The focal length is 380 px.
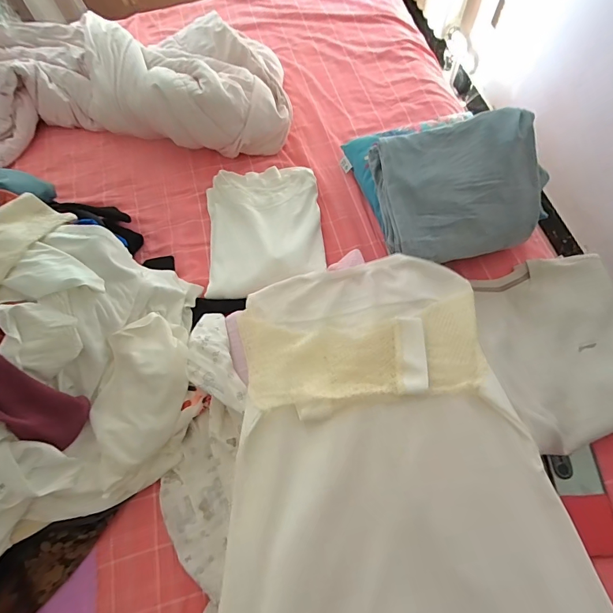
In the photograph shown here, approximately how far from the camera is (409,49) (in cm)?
115.3

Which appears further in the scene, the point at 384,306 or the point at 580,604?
the point at 384,306

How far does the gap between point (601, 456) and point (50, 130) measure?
4.964 feet

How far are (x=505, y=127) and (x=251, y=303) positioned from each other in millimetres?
571

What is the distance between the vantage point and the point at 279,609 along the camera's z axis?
0.467 meters

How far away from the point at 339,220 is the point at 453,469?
55.7 cm

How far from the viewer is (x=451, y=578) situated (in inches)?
18.55

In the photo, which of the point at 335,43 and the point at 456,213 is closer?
the point at 456,213

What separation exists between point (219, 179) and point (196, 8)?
865 millimetres

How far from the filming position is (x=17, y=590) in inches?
23.75

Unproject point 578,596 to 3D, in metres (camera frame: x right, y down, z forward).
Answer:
(0.320, 0.342, 0.444)

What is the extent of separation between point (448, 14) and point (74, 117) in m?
1.620

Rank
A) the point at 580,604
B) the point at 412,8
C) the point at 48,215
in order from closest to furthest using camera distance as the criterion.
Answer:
the point at 580,604 < the point at 48,215 < the point at 412,8

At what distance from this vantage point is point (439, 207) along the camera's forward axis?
2.272 ft

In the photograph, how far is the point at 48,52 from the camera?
1.052 m

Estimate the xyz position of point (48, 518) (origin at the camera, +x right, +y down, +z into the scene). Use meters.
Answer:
(-0.403, 0.331, 0.590)

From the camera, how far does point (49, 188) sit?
2.892 ft

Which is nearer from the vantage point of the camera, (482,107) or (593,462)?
(593,462)

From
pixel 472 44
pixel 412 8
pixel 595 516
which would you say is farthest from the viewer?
pixel 412 8

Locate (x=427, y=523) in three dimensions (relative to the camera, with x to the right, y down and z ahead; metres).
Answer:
(0.160, 0.287, 0.499)

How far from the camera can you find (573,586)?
449 millimetres

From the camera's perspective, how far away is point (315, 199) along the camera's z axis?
86.0 cm

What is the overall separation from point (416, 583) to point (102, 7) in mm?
2591
